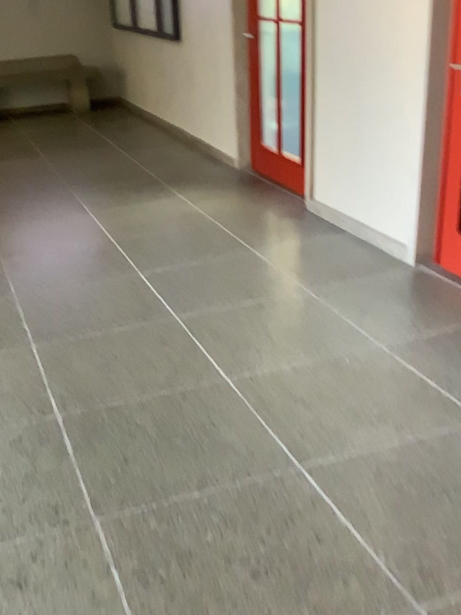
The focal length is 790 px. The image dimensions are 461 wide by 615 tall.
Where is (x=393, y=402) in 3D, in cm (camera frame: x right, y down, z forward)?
(60, 35, 292)

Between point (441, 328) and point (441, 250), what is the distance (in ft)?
2.35

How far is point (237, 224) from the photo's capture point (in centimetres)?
500

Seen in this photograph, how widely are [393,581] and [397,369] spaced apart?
1203mm

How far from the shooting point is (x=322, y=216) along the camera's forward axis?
16.5 feet

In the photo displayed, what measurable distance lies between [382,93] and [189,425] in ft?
7.44

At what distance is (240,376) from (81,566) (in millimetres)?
1167

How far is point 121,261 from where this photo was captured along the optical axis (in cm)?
447

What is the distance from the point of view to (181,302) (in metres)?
3.87

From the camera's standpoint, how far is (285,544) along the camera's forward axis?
2.22m

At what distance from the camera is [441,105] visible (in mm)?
3873

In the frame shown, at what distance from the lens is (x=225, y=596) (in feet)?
6.68

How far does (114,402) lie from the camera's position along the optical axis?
300cm

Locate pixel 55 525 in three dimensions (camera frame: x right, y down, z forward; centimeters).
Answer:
(-53, 66, 234)

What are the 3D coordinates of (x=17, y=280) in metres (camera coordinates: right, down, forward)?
(-1.18, -0.15, 4.30)

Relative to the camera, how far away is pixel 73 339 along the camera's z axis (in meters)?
3.55
